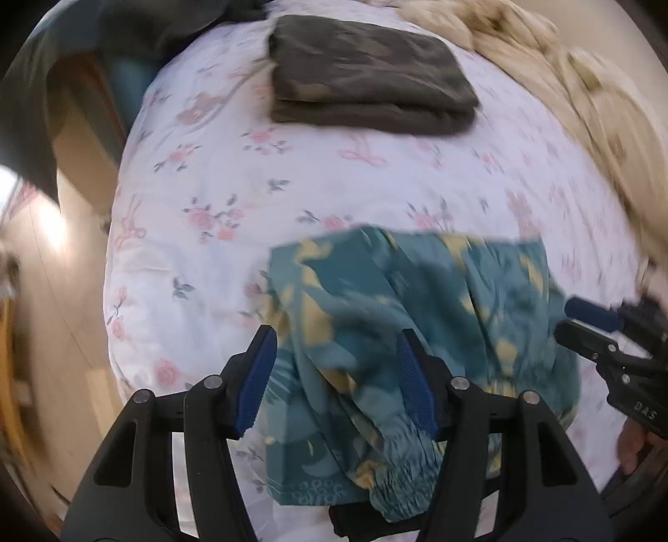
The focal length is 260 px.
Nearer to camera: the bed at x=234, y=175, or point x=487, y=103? That would be the bed at x=234, y=175.
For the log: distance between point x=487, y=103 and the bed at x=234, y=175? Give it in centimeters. They're about 44.7cm apart.
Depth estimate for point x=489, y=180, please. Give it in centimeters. Estimated at 26.7cm.
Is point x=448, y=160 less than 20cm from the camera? no
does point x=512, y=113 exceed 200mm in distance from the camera yes
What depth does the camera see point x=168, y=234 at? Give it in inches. 7.0in from the camera.
